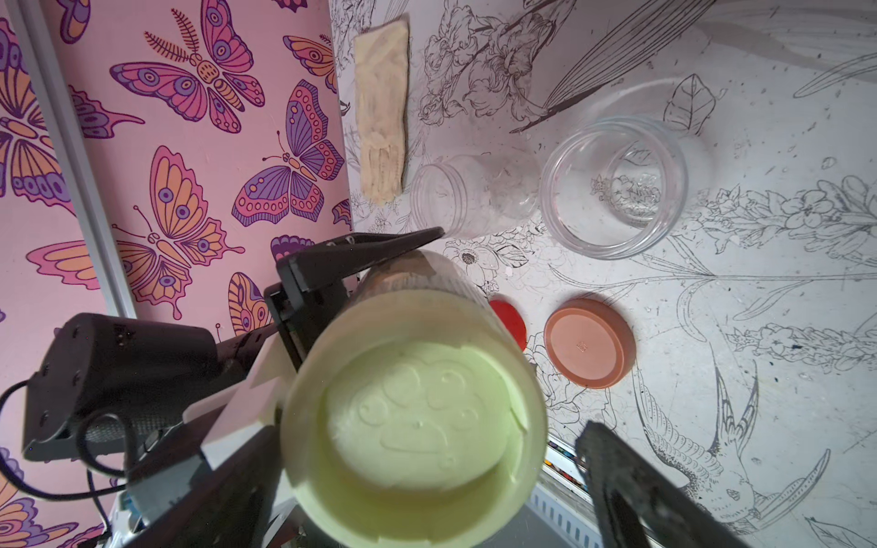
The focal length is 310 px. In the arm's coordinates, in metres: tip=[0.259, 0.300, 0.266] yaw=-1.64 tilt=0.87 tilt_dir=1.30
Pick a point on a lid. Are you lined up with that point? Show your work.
Lid: at (417, 418)
Where the gripper would land if lowered vertically: (433, 444)
Gap right in the image ≈ -0.001 m
Gap up in the image ≈ 0.011 m
Image right, in the arm's axes = (cos(yaw), sin(yaw)) = (cos(-1.64), sin(-1.64)) = (-0.069, -0.998)
Image up, in the arm's axes = (-sin(yaw), cos(yaw)) = (0.998, -0.069)
Move = gap right * image right + gap up * image up = -0.001 * (-0.069, -0.998) + 0.011 * (0.998, -0.069) = (0.011, 0.000) m
New position = tip + move = (0.259, 0.300) + (0.011, 0.000) = (0.270, 0.300) m
Length of the move = sqrt(0.011^2 + 0.000^2) = 0.011 m
Lined up (within 0.02 m)? 0.011 < 0.02, so yes
